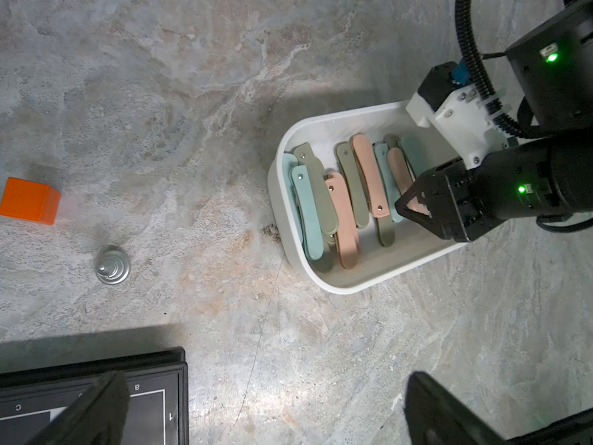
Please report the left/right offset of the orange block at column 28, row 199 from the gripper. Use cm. Left 18.6 cm
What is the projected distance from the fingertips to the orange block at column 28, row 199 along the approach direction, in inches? Approximately 5.8 in
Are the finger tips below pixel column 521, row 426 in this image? No
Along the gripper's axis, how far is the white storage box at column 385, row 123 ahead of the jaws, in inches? Approximately 11.6 in
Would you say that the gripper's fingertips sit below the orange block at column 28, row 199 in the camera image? Yes
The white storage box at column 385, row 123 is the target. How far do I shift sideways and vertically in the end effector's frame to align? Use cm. Right 14.8 cm; up 3.3 cm
